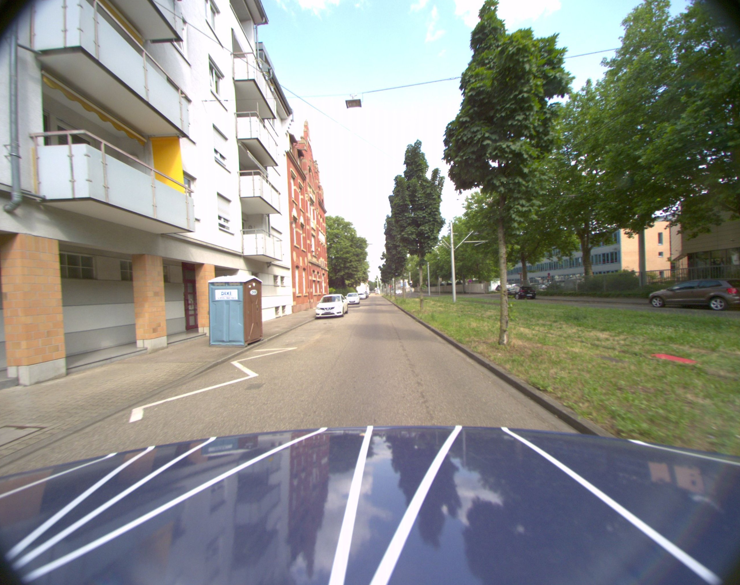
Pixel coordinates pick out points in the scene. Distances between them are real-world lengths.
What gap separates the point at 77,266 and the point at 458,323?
1238 centimetres

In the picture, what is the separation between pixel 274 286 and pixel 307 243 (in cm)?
972

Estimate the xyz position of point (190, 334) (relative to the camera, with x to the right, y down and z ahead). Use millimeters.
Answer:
(-7604, 1772, 11084)

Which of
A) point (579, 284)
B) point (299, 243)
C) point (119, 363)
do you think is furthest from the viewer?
point (579, 284)

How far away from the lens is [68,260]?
678cm

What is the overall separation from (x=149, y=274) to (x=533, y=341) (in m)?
10.9

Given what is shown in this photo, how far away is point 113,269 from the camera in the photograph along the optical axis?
25.9ft

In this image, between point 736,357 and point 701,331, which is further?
point 701,331

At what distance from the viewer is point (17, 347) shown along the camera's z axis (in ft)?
15.6

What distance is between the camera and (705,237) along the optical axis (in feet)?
70.2

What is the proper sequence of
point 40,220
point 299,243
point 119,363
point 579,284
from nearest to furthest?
point 40,220, point 119,363, point 299,243, point 579,284

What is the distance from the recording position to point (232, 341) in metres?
7.91

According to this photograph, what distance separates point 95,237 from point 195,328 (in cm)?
628

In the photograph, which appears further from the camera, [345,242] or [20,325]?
[345,242]

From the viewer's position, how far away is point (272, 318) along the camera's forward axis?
16220mm

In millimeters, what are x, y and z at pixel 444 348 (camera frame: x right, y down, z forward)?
(2115, 1584, 7436)

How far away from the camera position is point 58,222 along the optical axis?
5.44 m

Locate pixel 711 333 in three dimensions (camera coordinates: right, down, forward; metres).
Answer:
(9.36, 1.12, 7.13)

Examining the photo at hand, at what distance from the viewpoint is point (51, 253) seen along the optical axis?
5.26 m

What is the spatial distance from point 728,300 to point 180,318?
901 inches

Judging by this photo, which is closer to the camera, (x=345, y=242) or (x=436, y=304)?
(x=436, y=304)

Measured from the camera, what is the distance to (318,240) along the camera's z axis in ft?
98.1

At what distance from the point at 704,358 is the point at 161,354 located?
42.4 ft
